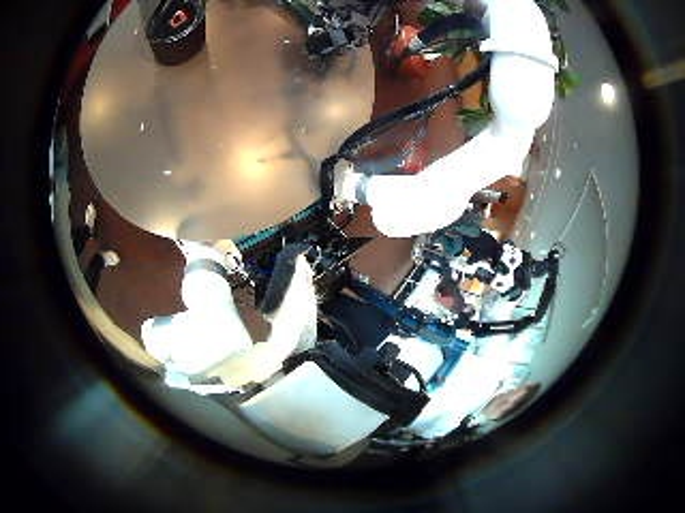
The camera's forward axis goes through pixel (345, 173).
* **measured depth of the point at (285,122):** 35.5 cm.
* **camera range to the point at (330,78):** 41.9 cm.
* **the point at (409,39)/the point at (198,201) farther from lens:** The point at (409,39).
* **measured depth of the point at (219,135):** 26.4 cm.
